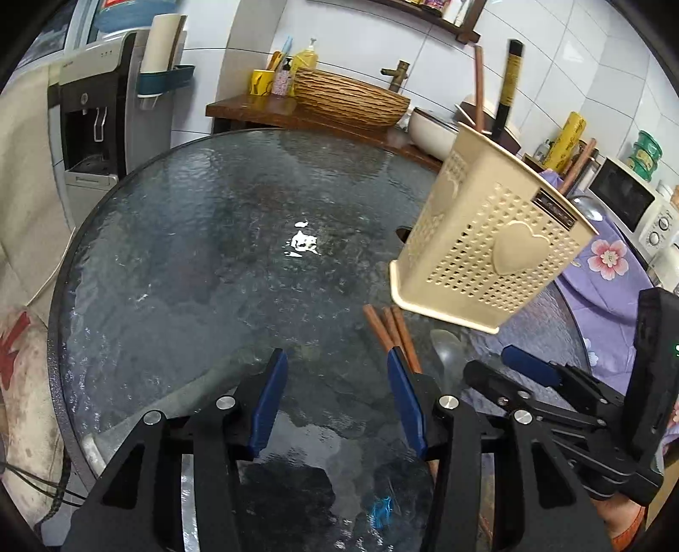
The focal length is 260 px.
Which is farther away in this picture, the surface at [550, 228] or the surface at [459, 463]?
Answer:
surface at [550, 228]
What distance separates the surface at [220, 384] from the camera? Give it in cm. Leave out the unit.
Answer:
13.8
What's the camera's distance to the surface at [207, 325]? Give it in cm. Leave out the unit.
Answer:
16.1
